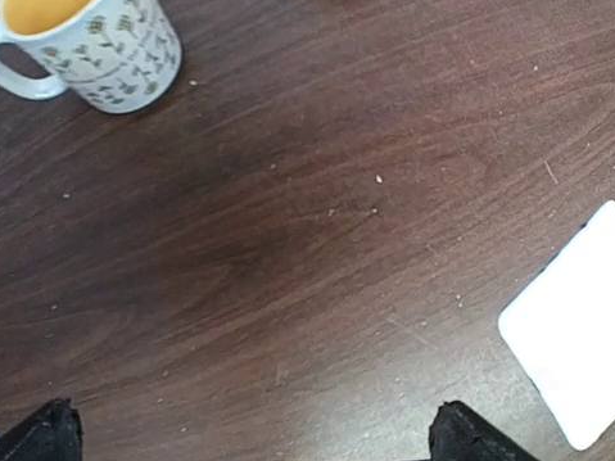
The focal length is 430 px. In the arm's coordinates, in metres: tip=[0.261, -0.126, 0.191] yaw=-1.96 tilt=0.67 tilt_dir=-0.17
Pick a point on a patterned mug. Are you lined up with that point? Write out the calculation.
Patterned mug: pixel (116, 44)
Where the gripper would land if it went straight down: (302, 355)
Offset right in the image ≈ -0.100 m
Offset up in the image ≈ 0.178 m
Image right, in the arm's axes = (cos(yaw), sin(yaw)) = (cos(-1.96), sin(-1.96)) = (-0.379, -0.925)
Image up, in the arm's axes = (-sin(yaw), cos(yaw)) = (0.925, -0.379)
Move = offset right · image right + offset up · image up = -0.100 · (-0.379, -0.925) + 0.178 · (0.925, -0.379) = (0.203, 0.025) m
Goal = tip + move = (0.261, -0.126) + (0.203, 0.025) = (0.464, -0.101) m
Distance to move = √(0.203² + 0.025²) = 0.205 m
Lined up (within 0.02 m)? 0.205 ≥ 0.02, so no
